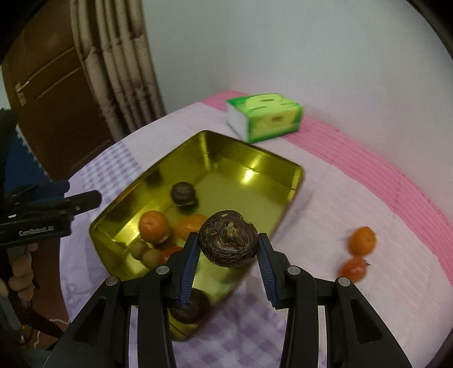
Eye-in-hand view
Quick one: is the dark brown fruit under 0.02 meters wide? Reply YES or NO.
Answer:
NO.
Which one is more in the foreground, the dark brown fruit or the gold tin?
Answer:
The dark brown fruit.
